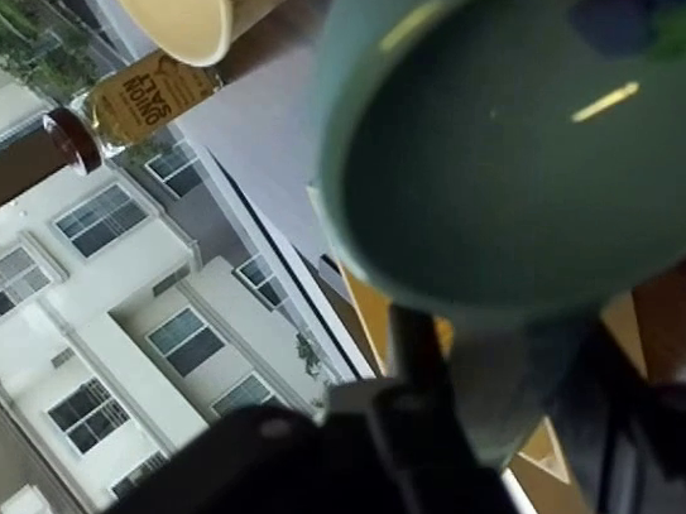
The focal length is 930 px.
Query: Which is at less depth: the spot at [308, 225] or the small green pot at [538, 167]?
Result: Depth-wise, of the spot at [308, 225] and the small green pot at [538, 167], the nearer is the small green pot at [538, 167].
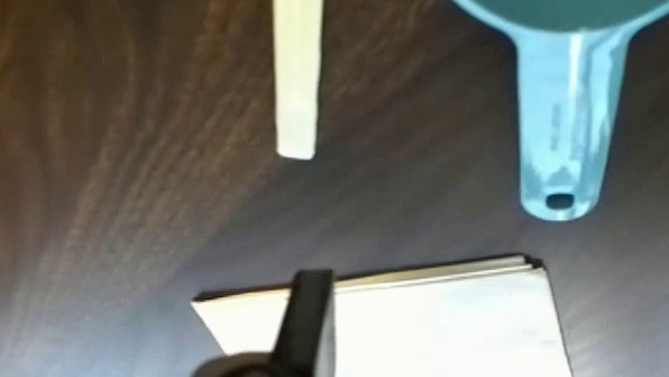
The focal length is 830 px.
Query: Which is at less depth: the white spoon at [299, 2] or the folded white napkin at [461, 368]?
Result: Depth-wise, of the white spoon at [299, 2] and the folded white napkin at [461, 368], the nearer is the white spoon.
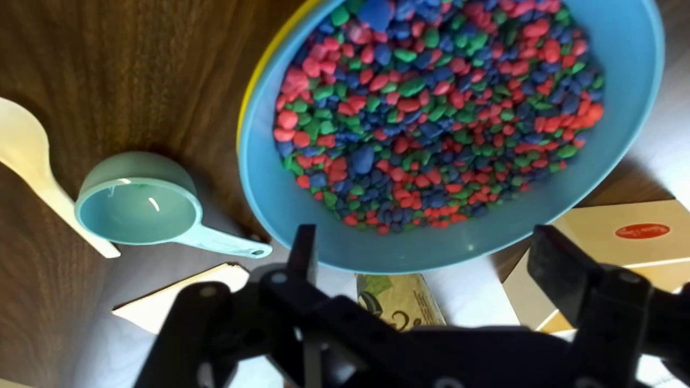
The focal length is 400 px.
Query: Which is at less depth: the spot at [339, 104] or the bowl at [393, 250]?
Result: Depth-wise, of the spot at [339, 104] and the bowl at [393, 250], the nearer is the spot at [339, 104].
